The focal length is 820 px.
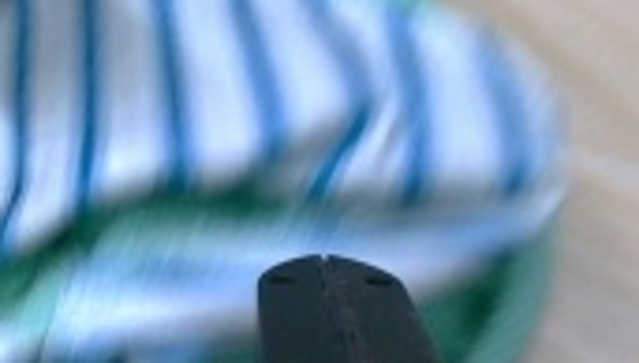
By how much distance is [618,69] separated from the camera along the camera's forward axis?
0.611 ft

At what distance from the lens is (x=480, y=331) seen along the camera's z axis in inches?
5.75

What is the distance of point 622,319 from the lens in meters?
0.15

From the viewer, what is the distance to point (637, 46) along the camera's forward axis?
7.47 inches

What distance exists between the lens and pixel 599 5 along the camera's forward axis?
0.20 m

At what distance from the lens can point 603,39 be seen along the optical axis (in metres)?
0.19
